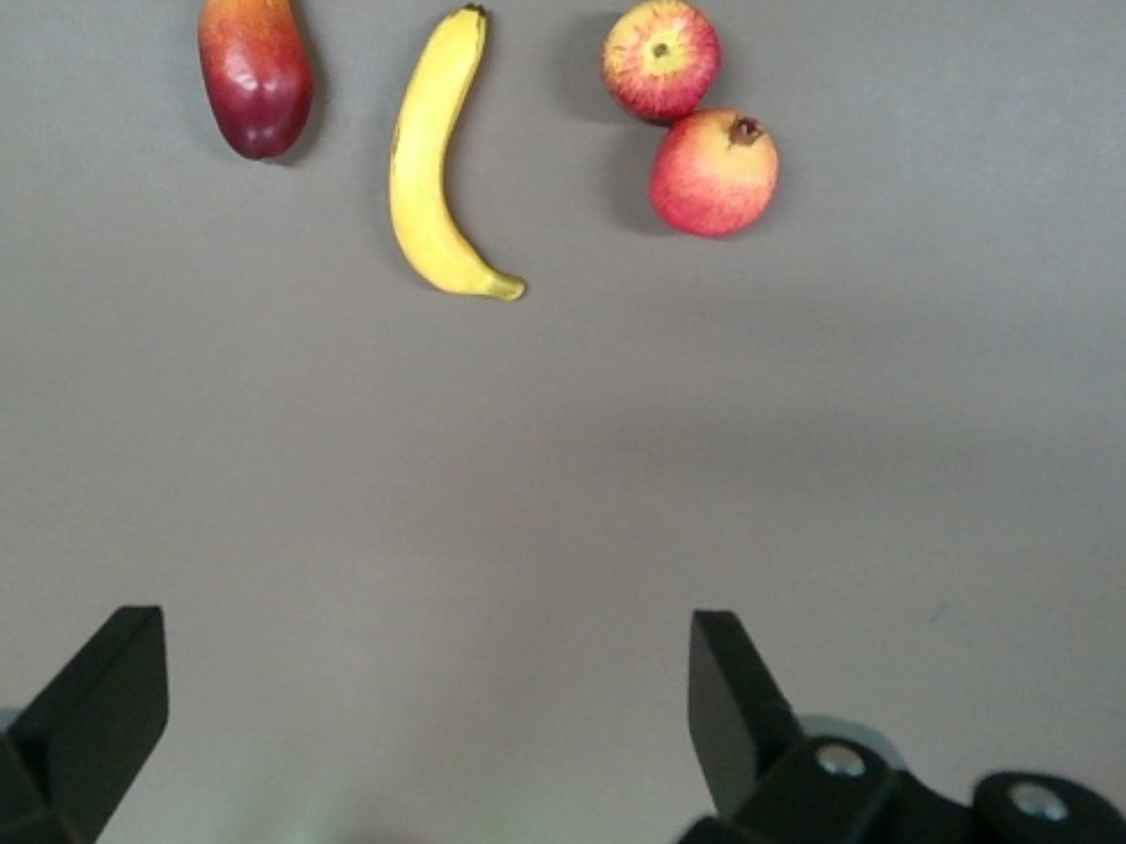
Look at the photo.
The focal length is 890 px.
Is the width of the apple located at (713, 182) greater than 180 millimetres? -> no
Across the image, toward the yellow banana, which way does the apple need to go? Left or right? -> left
